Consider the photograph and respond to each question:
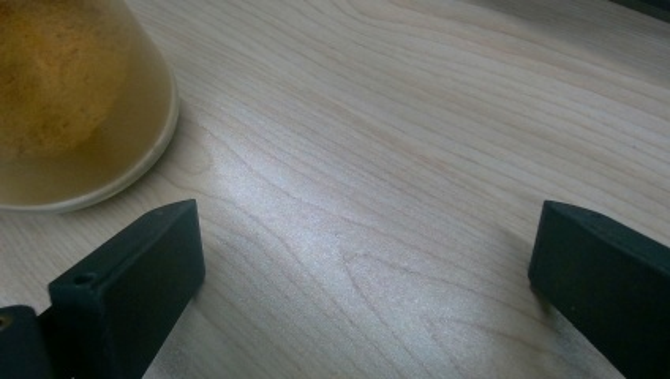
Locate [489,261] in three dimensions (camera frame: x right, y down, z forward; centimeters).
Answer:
(4.7, 2.2, 10.4)

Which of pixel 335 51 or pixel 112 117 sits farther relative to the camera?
pixel 335 51

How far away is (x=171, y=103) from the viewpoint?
0.391 ft

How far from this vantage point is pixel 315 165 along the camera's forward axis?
4.73 inches

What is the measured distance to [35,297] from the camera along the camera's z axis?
10.1cm

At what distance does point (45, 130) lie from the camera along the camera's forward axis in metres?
0.09

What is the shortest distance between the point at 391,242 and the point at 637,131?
10.3 centimetres

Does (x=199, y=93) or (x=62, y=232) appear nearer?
(x=62, y=232)

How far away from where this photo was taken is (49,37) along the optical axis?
0.259ft

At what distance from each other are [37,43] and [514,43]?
16.4cm

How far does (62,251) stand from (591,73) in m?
0.20

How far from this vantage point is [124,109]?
0.10 meters

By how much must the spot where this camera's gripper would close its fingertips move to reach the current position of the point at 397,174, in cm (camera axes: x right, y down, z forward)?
(1.3, -1.2, 0.6)

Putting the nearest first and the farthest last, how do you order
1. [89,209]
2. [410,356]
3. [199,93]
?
[410,356] → [89,209] → [199,93]

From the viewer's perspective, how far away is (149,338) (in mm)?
66

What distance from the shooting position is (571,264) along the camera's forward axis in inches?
2.87

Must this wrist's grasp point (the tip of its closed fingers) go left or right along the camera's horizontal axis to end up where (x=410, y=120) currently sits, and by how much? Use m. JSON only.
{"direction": "right", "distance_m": 0.020}

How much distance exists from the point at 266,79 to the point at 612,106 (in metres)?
0.14

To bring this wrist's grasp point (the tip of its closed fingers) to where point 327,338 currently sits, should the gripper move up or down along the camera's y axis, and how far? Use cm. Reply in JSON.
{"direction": "down", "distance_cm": 3.4}

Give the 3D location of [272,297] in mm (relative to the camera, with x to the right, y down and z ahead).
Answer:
(-18, 31, 99)

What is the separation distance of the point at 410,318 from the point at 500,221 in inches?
1.70

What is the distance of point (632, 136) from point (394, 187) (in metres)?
0.09

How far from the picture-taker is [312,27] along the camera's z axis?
6.05 inches

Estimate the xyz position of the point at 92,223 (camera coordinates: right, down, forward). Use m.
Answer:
(-0.078, 0.011, 0.111)

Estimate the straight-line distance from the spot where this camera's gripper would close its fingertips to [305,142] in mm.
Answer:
33

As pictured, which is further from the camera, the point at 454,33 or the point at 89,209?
the point at 454,33

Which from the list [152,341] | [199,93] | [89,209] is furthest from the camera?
[199,93]
